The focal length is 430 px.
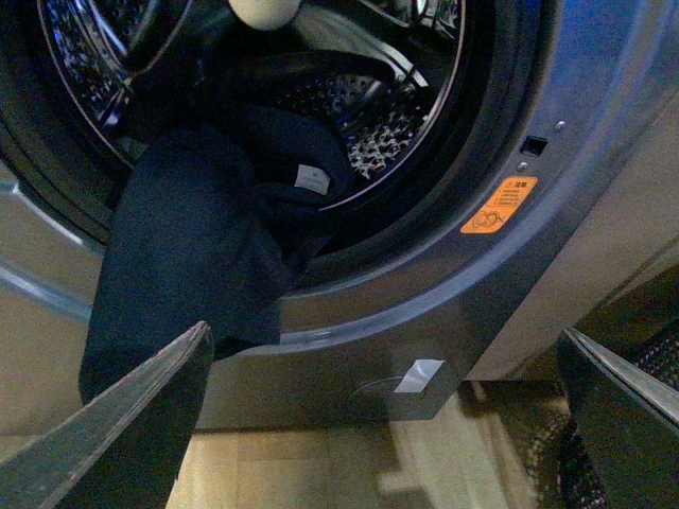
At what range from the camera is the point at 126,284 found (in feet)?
1.04

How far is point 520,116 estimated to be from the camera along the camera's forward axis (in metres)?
0.31

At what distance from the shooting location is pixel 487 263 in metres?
0.41

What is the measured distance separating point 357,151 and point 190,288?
51.3cm

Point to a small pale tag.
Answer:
(311, 179)

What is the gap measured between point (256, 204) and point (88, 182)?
14.9 centimetres

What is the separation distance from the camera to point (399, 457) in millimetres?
639

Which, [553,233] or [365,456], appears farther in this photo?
[365,456]

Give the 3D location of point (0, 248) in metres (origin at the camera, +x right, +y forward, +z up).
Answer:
(-0.265, 0.328, 0.009)

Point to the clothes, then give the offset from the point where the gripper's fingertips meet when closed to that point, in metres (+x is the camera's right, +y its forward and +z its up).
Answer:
(179, 244), offset (-0.138, 0.237, 0.031)

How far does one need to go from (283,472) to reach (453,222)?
17.38 inches

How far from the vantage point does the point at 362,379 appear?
535 millimetres

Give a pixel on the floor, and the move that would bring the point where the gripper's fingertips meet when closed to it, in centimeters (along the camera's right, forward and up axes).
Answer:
(318,468), offset (-4.0, 50.9, -28.3)

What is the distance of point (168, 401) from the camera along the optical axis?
7.9 cm

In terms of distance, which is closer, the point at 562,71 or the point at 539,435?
the point at 562,71

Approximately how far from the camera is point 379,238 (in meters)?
0.40

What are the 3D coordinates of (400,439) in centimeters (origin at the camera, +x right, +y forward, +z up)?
(9.5, 65.8, -28.0)

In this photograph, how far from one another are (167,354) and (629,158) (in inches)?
15.45

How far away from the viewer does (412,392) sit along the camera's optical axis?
58.4cm
